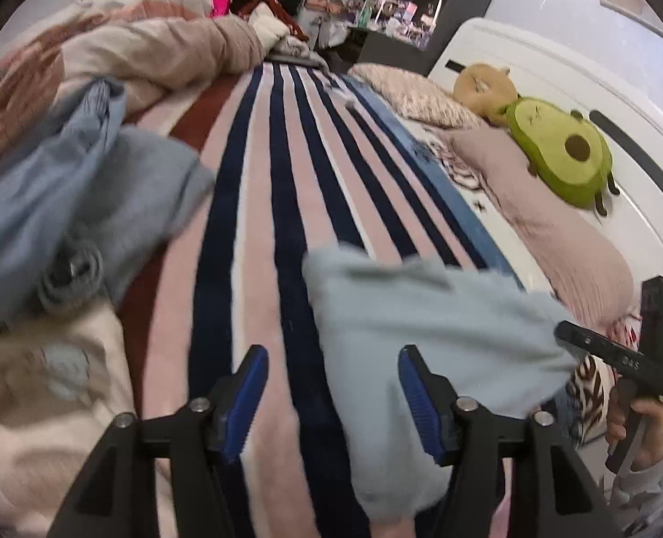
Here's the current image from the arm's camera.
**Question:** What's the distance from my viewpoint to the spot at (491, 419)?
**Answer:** 0.062 meters

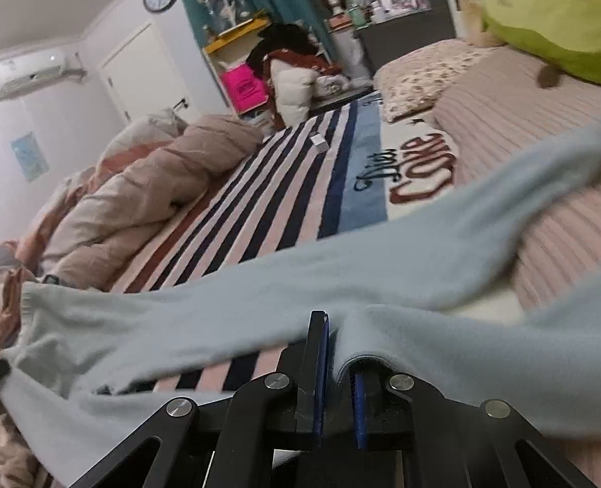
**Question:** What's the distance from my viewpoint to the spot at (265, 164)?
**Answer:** 0.885 meters

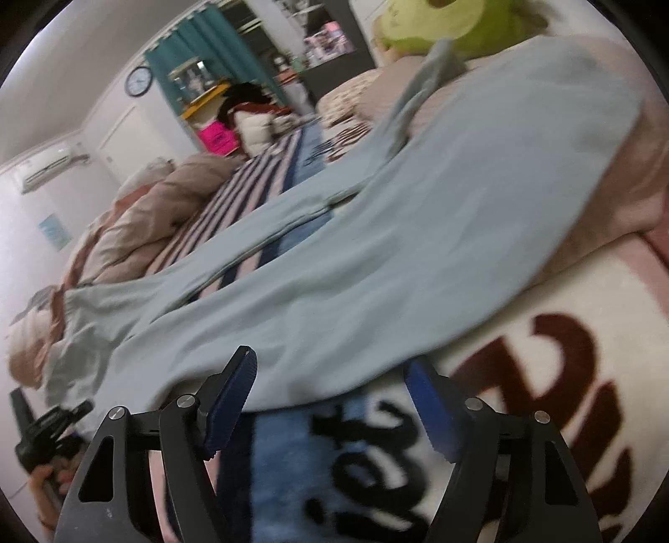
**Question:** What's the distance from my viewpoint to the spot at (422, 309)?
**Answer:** 0.125 meters

